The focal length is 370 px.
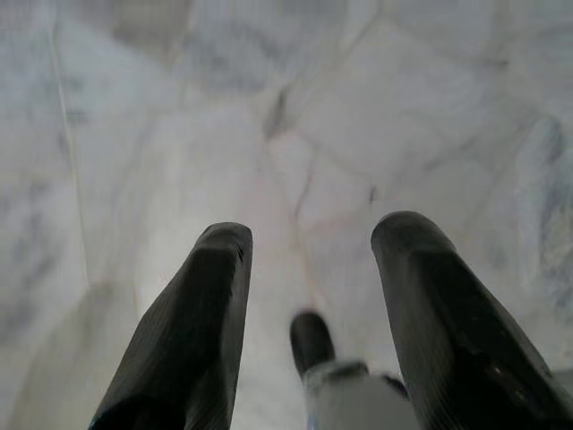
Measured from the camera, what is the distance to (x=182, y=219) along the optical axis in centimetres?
67.1

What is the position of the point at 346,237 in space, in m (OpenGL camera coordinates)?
(0.103, -0.039, -0.663)

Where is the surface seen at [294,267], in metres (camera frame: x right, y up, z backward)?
(0.007, -0.092, -0.654)

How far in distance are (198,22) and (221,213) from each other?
39.6 centimetres

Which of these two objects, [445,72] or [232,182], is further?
[445,72]

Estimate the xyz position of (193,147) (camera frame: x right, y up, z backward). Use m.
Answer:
(-0.184, 0.132, -0.692)

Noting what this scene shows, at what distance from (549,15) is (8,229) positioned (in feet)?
4.129

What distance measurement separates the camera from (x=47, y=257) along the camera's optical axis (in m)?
0.661

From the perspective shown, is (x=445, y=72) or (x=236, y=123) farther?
(x=445, y=72)

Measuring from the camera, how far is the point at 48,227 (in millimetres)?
670

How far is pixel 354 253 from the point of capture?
0.658 meters

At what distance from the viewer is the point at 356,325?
0.637 metres

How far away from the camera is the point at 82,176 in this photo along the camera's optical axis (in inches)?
26.96

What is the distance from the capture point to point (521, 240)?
66.4cm

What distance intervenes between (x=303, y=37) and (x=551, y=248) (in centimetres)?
62.0

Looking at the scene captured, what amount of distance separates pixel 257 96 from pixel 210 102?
0.091 metres

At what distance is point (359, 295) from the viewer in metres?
0.645

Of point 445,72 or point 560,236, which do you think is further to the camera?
point 445,72

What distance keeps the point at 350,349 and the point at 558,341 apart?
14.50 inches

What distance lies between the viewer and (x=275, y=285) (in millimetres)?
649

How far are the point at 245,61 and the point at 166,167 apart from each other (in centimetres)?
26.1
